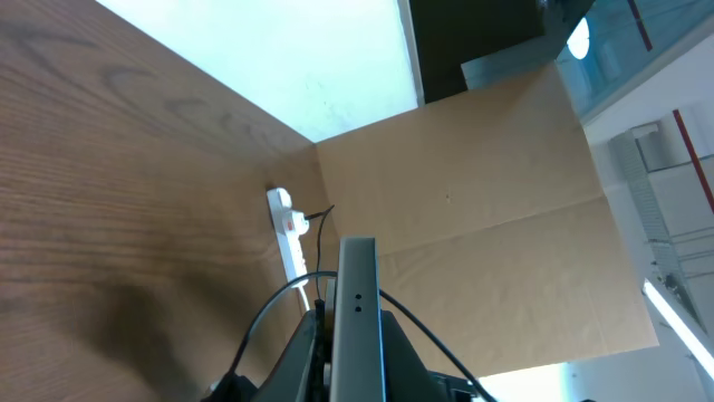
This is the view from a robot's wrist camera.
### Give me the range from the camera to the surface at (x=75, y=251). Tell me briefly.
The camera sees the surface at (x=75, y=251) at a depth of 331 millimetres.

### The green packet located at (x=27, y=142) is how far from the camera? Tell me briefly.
I don't see any green packet in this image.

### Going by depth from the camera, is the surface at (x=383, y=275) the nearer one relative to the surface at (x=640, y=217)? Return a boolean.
true

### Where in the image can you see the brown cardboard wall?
(x=480, y=223)

